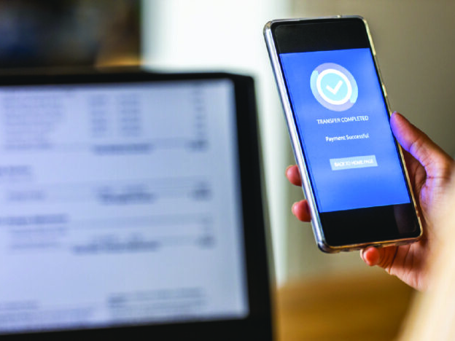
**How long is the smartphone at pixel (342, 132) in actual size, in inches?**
approx. 6.2 inches

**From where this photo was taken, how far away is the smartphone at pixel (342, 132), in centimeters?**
approx. 67.2 centimeters

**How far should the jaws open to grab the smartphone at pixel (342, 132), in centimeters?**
approx. 6.8 centimeters

